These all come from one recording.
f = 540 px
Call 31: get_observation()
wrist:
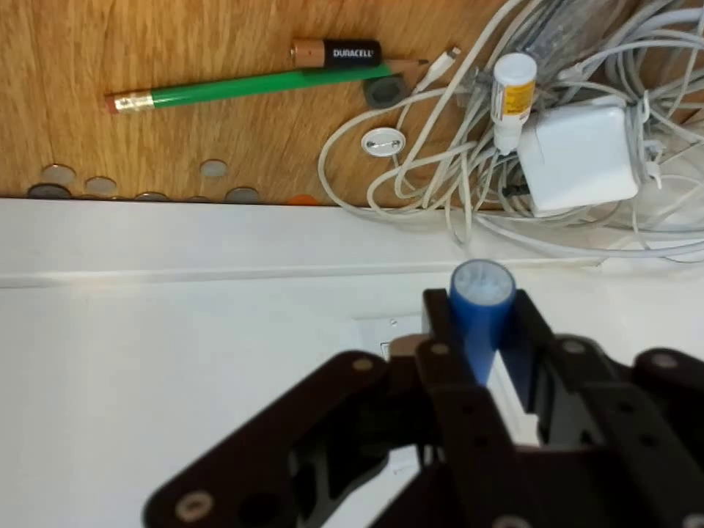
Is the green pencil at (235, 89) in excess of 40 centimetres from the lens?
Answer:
no
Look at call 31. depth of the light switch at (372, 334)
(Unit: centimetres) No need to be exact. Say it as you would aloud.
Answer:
forty-one centimetres
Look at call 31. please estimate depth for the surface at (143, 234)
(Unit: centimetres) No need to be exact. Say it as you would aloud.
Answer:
thirty-eight centimetres
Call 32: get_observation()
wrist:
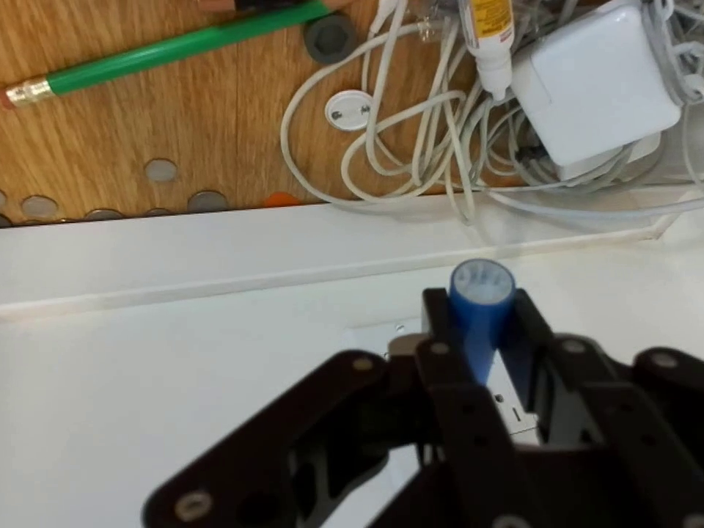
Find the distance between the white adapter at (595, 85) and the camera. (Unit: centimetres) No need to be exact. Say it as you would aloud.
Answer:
thirty centimetres
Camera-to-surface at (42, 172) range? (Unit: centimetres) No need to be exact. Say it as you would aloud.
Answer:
thirty-one centimetres
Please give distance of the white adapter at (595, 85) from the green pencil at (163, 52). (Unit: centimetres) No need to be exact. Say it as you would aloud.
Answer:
twenty-three centimetres
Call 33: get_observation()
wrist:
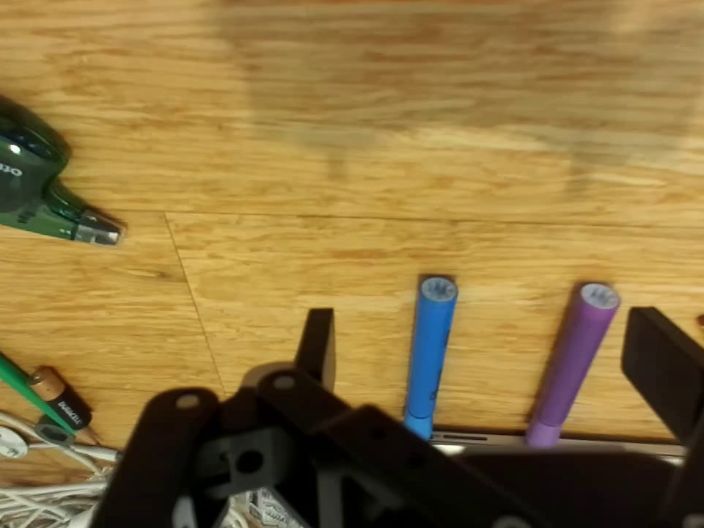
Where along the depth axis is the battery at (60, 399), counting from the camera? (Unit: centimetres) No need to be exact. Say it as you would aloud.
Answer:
thirty-four centimetres
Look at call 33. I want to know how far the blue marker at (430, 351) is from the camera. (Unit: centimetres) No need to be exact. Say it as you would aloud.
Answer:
twenty-six centimetres
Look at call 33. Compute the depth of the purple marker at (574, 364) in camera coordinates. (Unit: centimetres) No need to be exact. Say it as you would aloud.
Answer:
twenty-five centimetres
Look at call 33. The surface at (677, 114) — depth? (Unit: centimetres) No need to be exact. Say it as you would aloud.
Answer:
nineteen centimetres
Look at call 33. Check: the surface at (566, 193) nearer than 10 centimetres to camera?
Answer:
no
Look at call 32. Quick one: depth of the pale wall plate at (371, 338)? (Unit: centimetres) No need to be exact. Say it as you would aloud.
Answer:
thirty-four centimetres
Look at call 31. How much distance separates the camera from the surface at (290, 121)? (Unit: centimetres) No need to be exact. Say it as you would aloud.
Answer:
thirty-five centimetres
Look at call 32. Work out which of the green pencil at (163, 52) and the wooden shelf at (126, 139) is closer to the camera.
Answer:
the green pencil
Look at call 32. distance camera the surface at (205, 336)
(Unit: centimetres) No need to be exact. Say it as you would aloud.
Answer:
thirty-two centimetres
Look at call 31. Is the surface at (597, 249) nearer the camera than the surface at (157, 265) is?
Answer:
no
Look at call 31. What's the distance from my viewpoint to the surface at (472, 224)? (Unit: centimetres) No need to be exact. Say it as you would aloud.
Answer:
fifty centimetres
